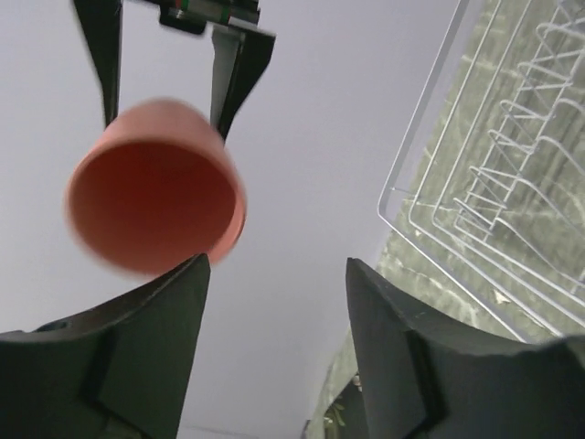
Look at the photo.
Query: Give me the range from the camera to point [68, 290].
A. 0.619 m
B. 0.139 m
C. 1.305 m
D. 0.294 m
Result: A
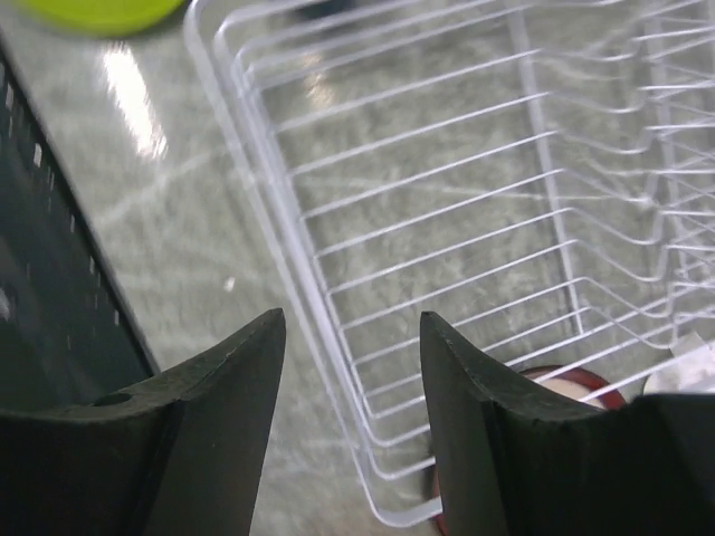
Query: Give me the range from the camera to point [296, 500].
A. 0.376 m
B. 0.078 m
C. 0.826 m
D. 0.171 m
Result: A
